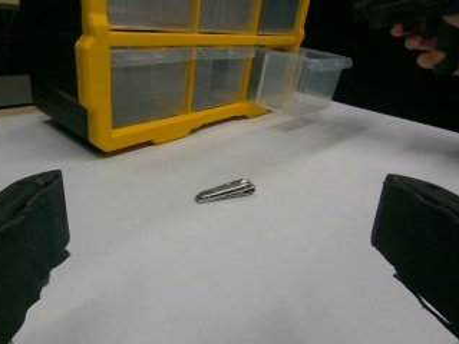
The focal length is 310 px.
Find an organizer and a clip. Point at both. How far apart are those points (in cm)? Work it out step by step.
Organizer: at (151, 68), depth ≈ 33.3 cm
Clip: at (240, 188), depth ≈ 28.1 cm
Offset in the image plane ≈ 15.3 cm
Depth offset = 33.3 - 28.1 = 5.2 cm
Straight-line distance = √(offset in the image plane² + depth offset²) = √(15.3² + 5.2²) = 16.2 cm
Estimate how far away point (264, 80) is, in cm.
44.6
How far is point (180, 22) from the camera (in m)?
0.337
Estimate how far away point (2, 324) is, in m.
0.064
